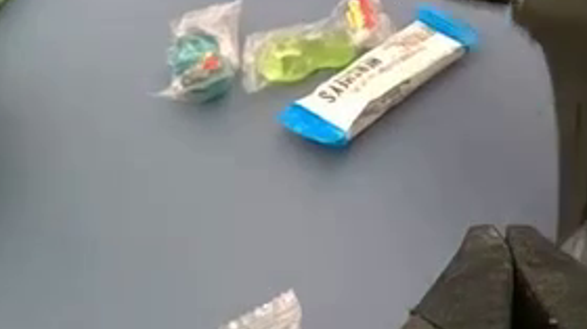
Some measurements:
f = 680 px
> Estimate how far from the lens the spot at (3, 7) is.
About 0.390 m
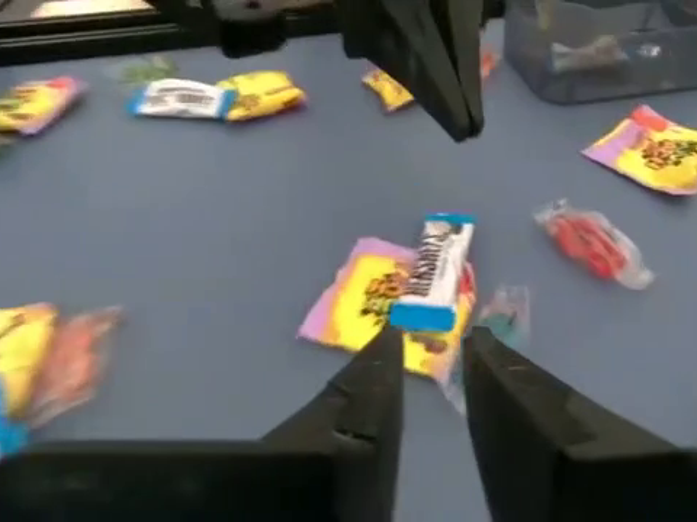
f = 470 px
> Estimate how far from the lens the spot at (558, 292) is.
About 0.252 m
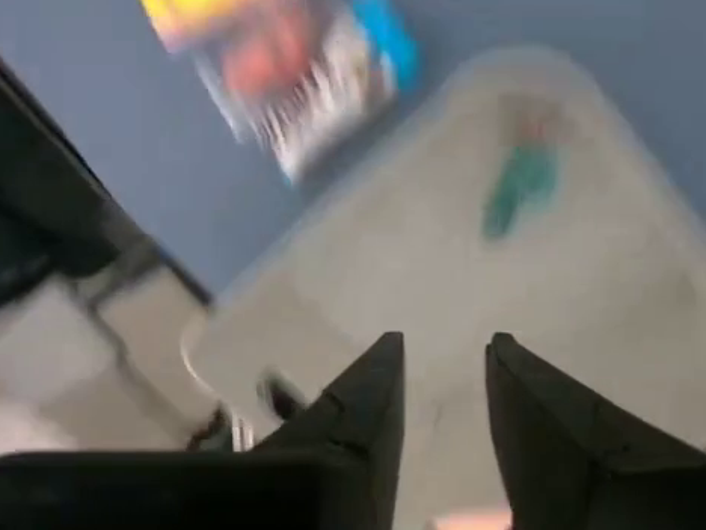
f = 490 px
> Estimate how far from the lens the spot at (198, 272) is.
About 0.305 m
